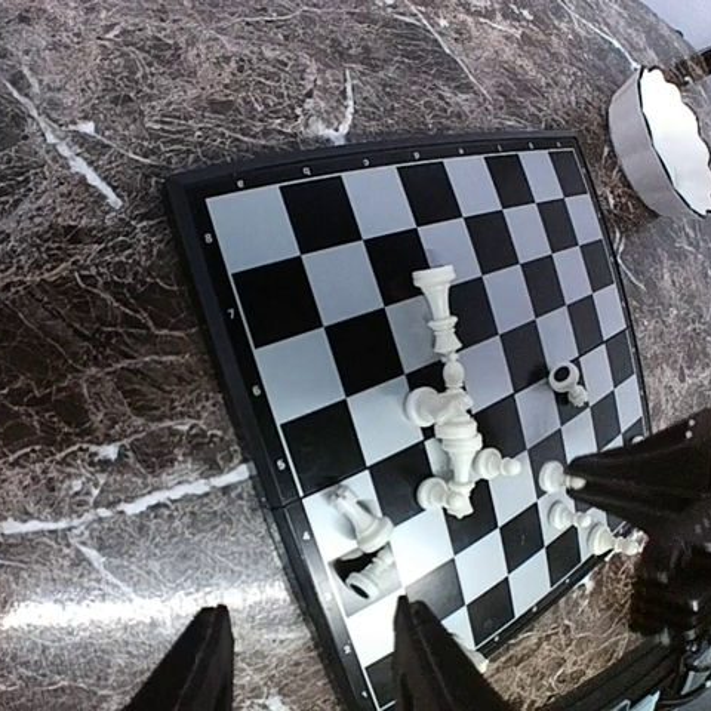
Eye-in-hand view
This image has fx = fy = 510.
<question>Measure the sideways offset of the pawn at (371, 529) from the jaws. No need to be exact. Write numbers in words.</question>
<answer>Right by one inch.</answer>
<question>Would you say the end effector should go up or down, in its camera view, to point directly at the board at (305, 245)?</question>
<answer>Up.</answer>
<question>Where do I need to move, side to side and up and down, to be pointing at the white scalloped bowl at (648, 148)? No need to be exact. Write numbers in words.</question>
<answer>Right by ten inches / up by four inches.</answer>
